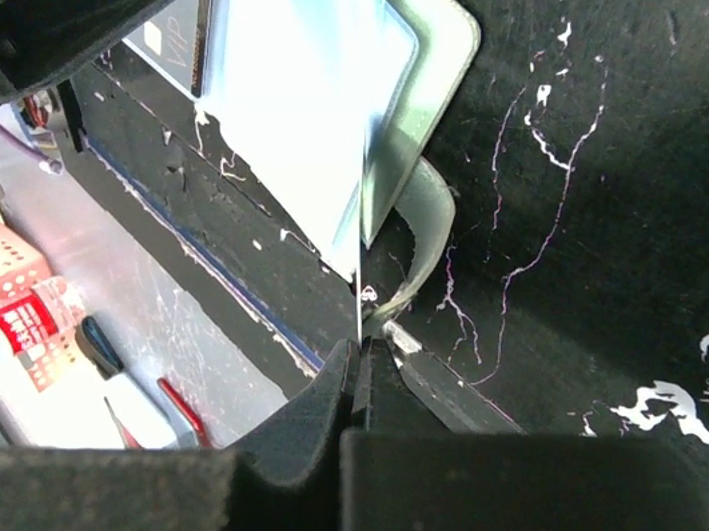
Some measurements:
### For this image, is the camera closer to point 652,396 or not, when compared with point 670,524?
no

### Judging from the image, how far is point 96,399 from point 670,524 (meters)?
0.922 meters

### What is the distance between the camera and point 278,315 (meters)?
0.290 meters

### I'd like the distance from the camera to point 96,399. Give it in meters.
0.847 meters

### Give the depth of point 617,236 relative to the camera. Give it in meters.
0.127 meters

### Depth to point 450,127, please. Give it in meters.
0.150 meters

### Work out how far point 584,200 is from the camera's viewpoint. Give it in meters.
0.130 meters

